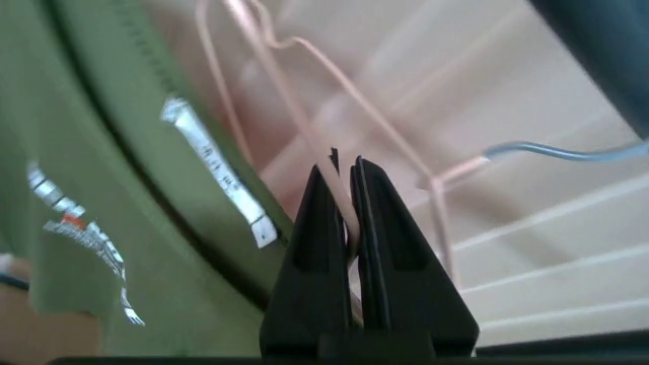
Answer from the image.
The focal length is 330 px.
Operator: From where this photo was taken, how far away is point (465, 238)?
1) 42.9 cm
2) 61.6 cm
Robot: 2)
